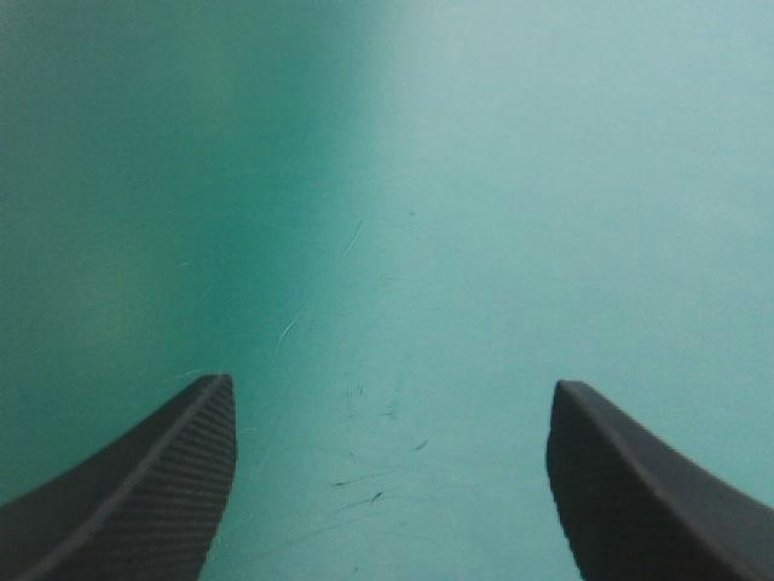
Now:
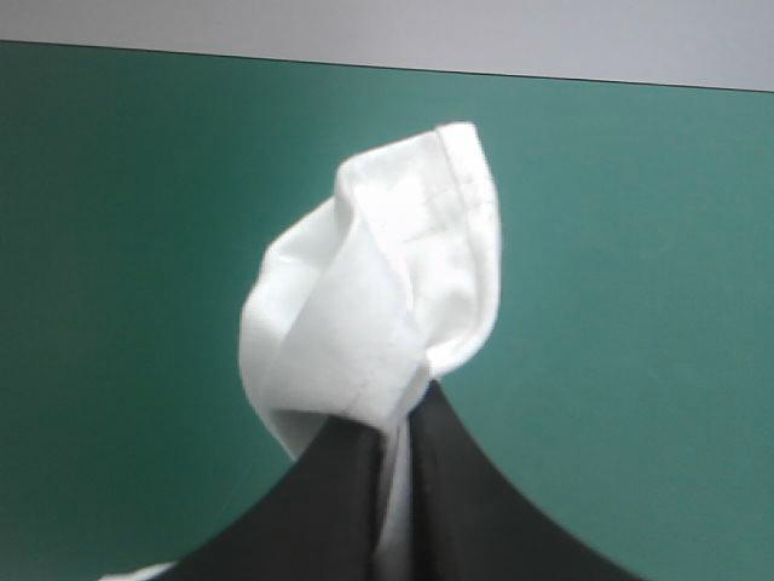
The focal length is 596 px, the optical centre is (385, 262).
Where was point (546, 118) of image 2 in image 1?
out of view
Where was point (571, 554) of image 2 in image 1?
on the gripper
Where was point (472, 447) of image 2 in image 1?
on the gripper
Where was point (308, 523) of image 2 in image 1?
on the gripper
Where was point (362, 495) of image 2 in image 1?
on the gripper
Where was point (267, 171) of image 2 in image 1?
out of view
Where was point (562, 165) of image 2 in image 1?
out of view
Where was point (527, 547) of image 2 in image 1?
on the gripper
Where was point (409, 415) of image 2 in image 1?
on the gripper
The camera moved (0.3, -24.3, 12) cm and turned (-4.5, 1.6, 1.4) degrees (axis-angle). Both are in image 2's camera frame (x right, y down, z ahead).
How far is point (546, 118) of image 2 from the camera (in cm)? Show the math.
Match in image 1: out of view, so can't triangulate
Depth by eye: about 45.4 cm
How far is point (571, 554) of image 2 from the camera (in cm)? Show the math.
Match in image 1: it moves with the camera, so can't triangulate
Depth by eye: about 6.4 cm
